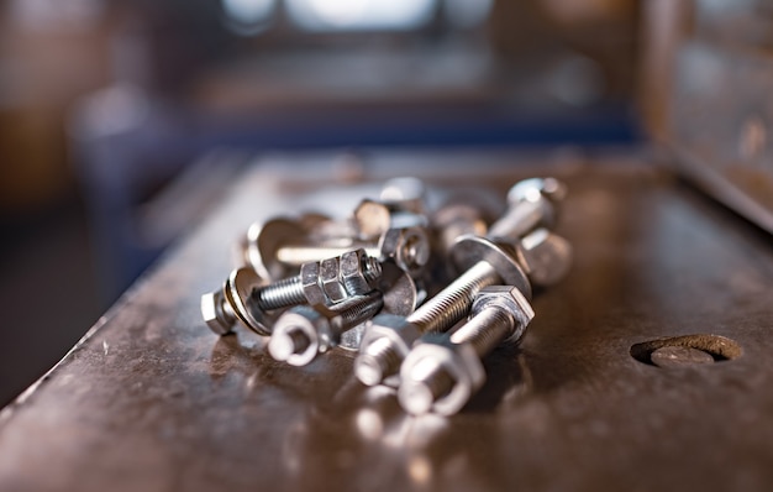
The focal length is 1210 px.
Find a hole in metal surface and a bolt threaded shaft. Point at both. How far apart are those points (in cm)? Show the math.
Hole in metal surface: pixel (685, 350), depth ≈ 24.3 cm
Bolt threaded shaft: pixel (453, 299), depth ≈ 24.1 cm
Difference across the image ≈ 4.8 cm
Depth difference = 24.3 - 24.1 = 0.2 cm
Straight-line distance = sqrt(difference across the image^2 + depth difference^2) = sqrt(4.8^2 + 0.2^2) = 4.8 cm
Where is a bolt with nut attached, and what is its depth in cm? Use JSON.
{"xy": [468, 284], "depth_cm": 24.7}
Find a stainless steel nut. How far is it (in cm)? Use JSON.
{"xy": [447, 364], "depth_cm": 21.1}
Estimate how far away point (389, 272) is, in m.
0.252
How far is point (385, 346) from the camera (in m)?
0.220
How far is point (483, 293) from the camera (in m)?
0.241
